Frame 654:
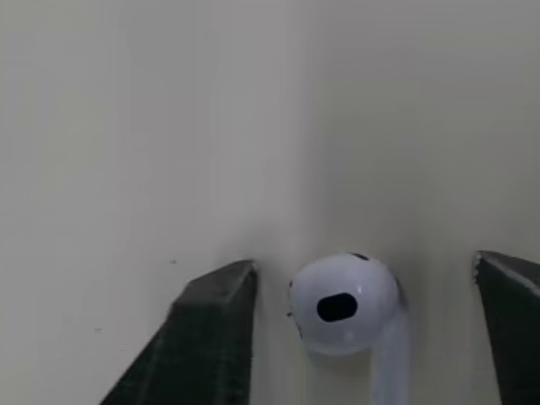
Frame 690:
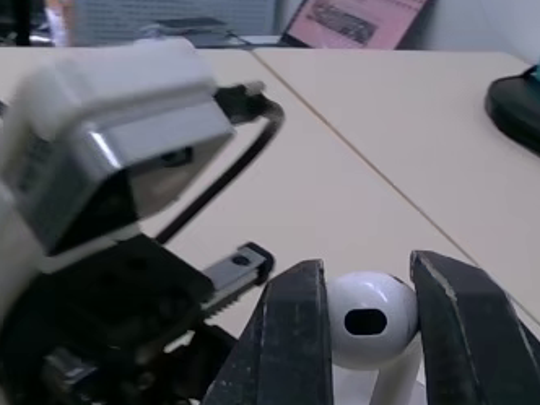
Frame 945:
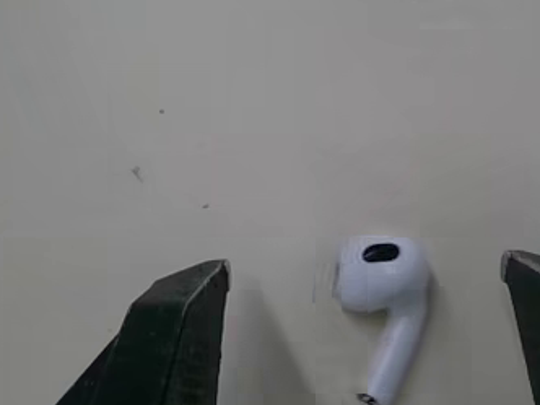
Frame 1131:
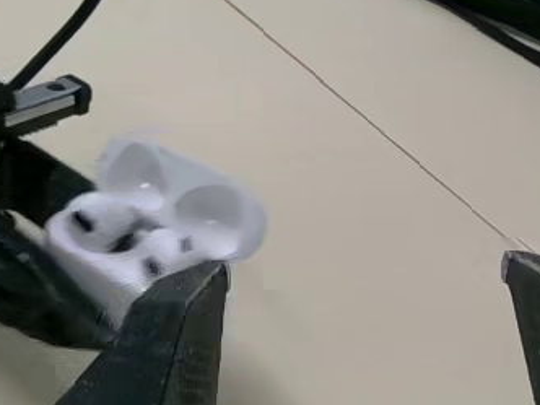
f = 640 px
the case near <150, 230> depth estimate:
161 mm
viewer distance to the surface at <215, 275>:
100 mm
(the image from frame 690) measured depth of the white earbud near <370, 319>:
94 mm
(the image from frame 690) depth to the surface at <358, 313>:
94 mm
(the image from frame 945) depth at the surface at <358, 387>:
108 mm
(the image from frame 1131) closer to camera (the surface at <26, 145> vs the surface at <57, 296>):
the surface at <57, 296>
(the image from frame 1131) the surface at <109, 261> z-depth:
156 mm
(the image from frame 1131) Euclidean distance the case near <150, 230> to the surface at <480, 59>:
455 mm
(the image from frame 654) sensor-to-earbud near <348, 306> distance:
99 mm
